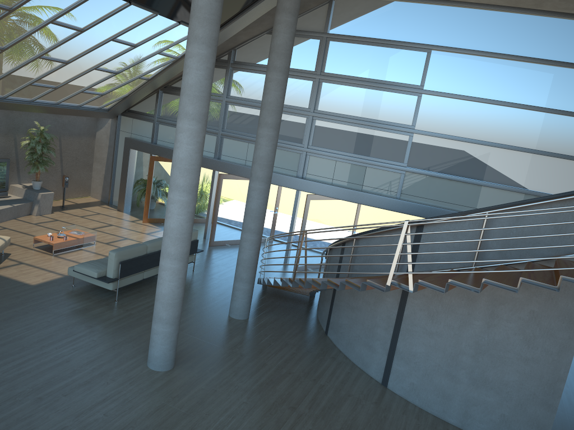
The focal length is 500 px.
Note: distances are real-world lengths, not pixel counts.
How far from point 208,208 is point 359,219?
8776 millimetres

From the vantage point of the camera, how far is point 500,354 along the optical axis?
6393 millimetres

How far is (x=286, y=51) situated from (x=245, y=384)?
5.20 m

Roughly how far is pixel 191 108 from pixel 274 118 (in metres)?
2.37

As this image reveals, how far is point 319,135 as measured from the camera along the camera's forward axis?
12.2 metres

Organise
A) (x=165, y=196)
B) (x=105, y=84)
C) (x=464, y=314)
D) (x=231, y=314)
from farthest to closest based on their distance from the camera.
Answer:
(x=165, y=196), (x=105, y=84), (x=231, y=314), (x=464, y=314)

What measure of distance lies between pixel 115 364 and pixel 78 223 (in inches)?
291

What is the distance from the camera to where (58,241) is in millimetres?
10778

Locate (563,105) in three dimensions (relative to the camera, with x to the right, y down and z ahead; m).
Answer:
(5.85, -2.32, 10.54)

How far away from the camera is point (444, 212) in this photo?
11173mm

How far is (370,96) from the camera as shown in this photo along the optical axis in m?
11.6

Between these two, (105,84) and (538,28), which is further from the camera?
(105,84)

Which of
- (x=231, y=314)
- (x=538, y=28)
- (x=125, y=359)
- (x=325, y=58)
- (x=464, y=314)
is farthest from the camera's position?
(x=325, y=58)

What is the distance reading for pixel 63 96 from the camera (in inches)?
497

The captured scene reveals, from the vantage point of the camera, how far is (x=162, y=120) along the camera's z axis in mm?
14338

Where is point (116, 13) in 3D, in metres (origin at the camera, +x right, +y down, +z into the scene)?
(-3.16, -3.73, 9.19)

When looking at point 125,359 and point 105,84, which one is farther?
point 105,84

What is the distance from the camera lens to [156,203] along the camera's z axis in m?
14.5

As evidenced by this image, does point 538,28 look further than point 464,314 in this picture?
Yes

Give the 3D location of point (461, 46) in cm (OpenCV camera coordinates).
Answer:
(382, -370, 1087)

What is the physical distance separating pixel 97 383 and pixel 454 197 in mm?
8391

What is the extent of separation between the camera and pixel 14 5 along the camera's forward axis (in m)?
8.05

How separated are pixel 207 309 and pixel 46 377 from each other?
331 cm
